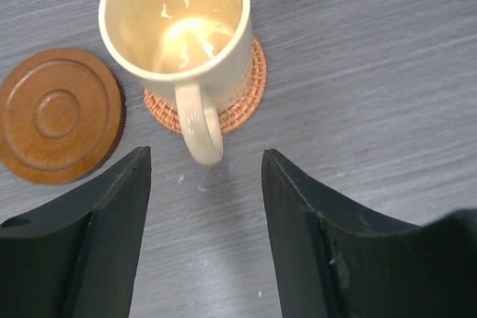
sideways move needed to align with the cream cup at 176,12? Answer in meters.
0.020 meters to the left
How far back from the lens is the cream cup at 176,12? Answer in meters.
around 0.234 meters
